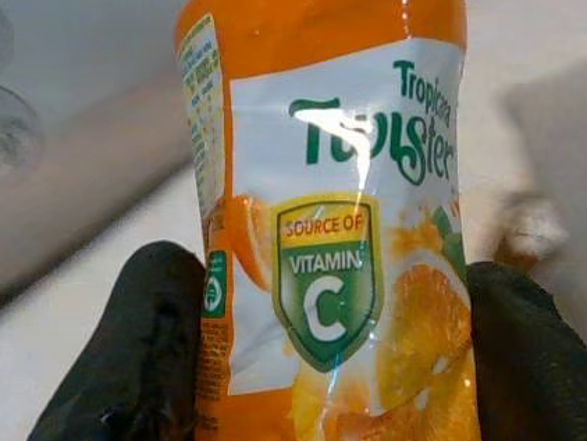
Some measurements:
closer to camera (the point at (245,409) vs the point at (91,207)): point at (245,409)
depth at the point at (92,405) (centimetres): 6.0
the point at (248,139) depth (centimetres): 7.8
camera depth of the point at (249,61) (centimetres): 7.9
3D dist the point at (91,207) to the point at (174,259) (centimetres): 33.5
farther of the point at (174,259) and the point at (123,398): point at (174,259)
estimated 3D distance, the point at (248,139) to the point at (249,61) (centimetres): 1.1
